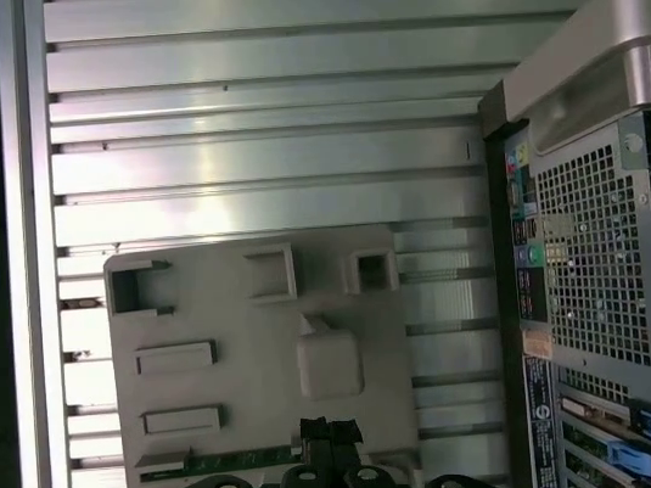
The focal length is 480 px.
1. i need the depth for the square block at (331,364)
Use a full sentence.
The camera is separated from the square block at (331,364) by 219 mm.
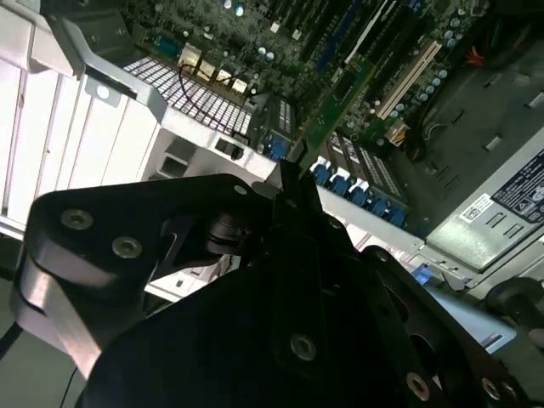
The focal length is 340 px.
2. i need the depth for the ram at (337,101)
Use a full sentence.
The camera is separated from the ram at (337,101) by 152 mm.
